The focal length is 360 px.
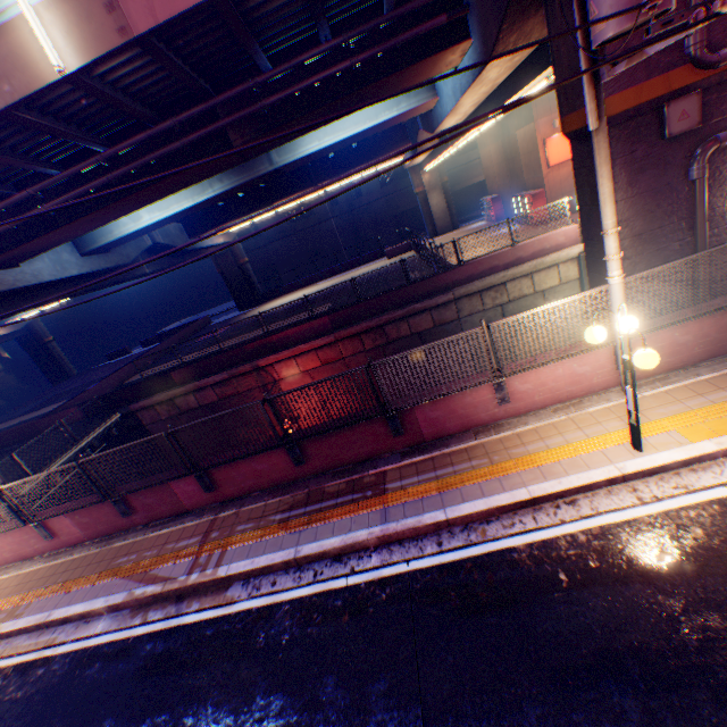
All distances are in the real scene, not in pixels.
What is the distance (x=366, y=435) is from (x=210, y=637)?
431cm

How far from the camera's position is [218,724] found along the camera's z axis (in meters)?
4.67

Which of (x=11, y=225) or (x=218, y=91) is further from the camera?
(x=11, y=225)

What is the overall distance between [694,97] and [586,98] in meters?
3.25

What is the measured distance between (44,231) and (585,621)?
657 inches

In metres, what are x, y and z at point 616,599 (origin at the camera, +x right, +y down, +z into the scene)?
(3.01, 2.81, 4.33)

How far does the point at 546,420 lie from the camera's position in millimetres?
7191

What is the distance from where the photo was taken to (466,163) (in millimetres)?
43812

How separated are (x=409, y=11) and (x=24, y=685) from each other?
1639 cm

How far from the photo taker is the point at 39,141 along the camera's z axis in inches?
376

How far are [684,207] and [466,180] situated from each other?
42.9 metres

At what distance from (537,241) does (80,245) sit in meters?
21.3

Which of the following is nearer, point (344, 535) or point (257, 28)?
point (344, 535)

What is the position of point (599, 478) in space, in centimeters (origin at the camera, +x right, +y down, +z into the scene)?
(364, 178, 561)

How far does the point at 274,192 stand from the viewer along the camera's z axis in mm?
26328

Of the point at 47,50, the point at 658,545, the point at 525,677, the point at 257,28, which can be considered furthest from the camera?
the point at 257,28

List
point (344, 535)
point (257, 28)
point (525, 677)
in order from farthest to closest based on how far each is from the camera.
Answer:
point (257, 28) → point (344, 535) → point (525, 677)

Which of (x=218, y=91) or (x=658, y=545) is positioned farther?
(x=218, y=91)

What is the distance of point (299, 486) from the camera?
8141mm

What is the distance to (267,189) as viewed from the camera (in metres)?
26.2

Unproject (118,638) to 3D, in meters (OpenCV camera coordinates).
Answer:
(-4.35, 4.90, 6.46)

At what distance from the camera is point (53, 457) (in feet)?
52.3

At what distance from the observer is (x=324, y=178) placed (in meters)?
25.9
